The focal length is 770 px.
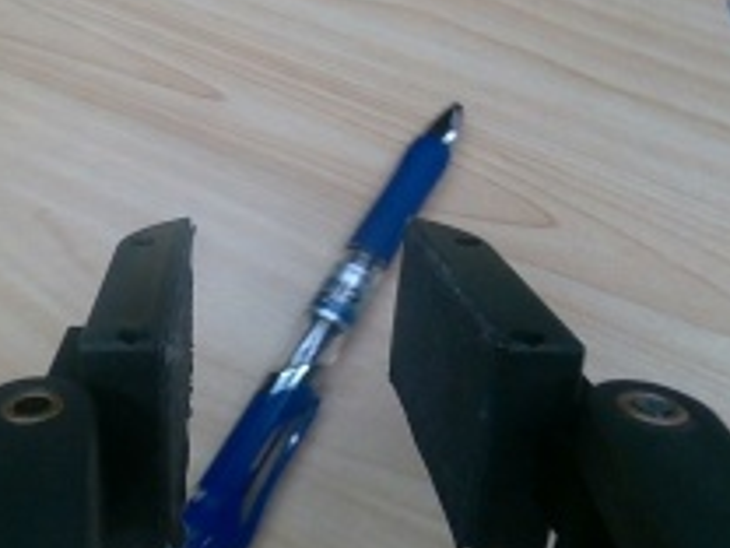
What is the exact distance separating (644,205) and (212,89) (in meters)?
0.12

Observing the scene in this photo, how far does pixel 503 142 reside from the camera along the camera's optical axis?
0.713 feet

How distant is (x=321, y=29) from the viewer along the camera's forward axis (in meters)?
0.23

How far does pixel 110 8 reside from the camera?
23.6 centimetres

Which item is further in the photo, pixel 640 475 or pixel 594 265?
pixel 594 265

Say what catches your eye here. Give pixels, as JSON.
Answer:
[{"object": "pen", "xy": [391, 205]}]

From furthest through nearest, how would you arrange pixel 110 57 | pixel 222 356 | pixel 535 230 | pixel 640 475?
pixel 110 57 > pixel 535 230 > pixel 222 356 > pixel 640 475

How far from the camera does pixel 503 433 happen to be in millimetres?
81

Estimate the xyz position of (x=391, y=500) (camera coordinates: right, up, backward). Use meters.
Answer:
(0.005, -0.049, -0.171)

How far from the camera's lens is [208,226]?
0.657 ft

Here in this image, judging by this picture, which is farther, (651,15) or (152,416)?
(651,15)

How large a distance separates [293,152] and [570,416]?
14.6 cm

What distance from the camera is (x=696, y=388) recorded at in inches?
7.40

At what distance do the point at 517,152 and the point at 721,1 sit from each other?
83 mm

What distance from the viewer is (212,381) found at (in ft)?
0.59

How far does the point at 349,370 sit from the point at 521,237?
0.06m

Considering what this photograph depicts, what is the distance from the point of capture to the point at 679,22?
0.786ft

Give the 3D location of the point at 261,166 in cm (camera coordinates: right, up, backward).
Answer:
(-2.9, 3.0, -21.0)
